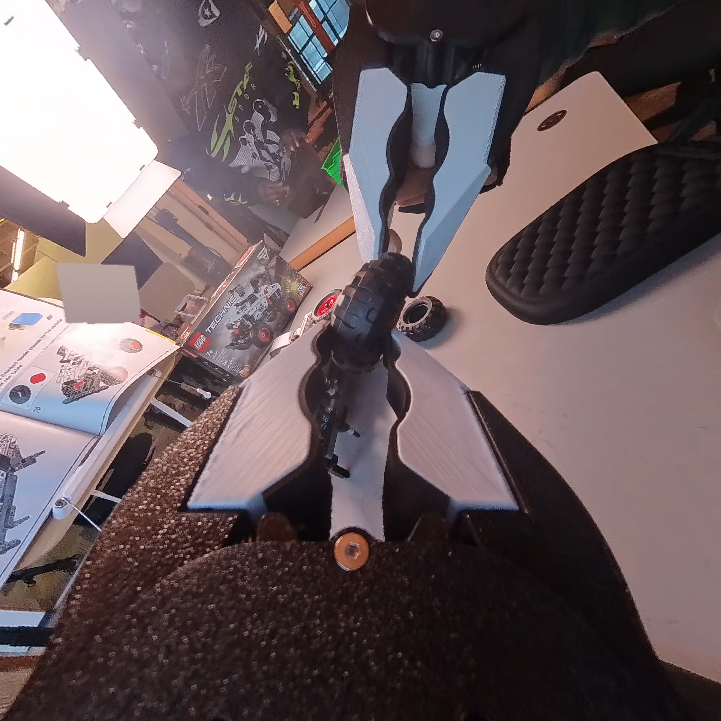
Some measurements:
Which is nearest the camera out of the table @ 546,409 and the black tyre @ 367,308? The black tyre is in front.
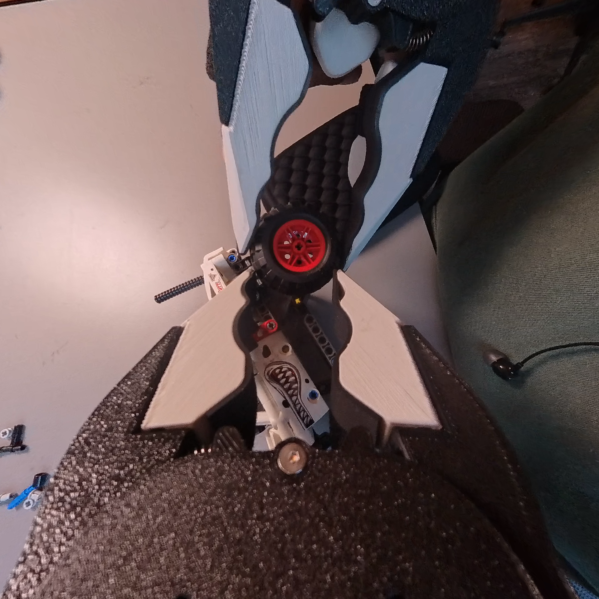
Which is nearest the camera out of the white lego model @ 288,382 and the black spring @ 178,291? The white lego model is in front.
